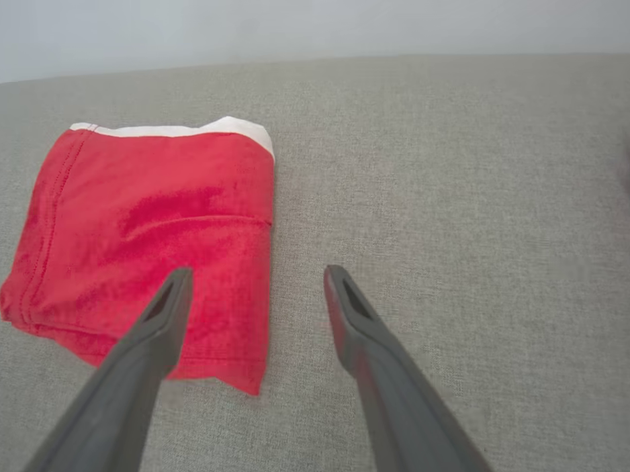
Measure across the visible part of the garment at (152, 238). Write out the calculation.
Physical span ≈ 16.7 cm
Endpoints: (27, 214), (270, 261)
Apparent span = √((270 − 27)² + (261 − 214)²) = 248 px
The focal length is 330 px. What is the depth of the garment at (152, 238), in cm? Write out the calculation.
Distance = focal length × physical span ÷ apparent span = 330 × 16.7 ÷ 248 = 22.2 cm
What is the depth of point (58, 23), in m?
0.514
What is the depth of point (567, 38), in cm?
39.4
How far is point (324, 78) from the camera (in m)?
0.320
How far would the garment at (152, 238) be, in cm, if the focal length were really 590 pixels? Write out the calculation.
Distance = focal length × physical span ÷ apparent span = 590 × 16.7 ÷ 248 = 39.7 cm
